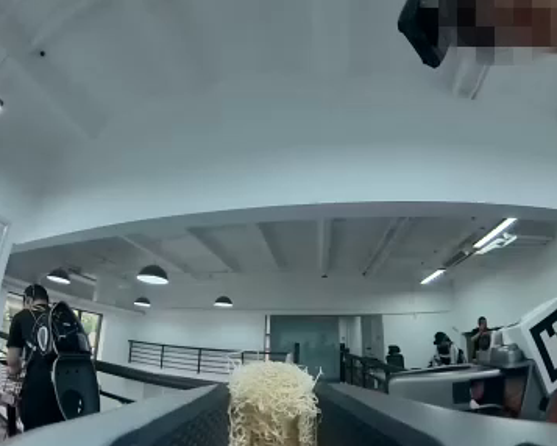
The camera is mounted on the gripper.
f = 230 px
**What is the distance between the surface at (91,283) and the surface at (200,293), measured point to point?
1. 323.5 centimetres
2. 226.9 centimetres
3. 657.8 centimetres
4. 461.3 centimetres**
1

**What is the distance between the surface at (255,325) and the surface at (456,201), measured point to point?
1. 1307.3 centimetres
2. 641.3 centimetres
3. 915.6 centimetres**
2

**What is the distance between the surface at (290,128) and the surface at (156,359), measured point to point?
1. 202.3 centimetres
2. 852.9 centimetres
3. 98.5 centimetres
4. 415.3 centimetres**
2

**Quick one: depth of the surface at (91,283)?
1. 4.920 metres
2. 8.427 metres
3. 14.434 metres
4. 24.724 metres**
1

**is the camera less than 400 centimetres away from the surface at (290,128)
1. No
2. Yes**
2

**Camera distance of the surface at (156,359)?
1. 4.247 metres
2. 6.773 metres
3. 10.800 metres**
2

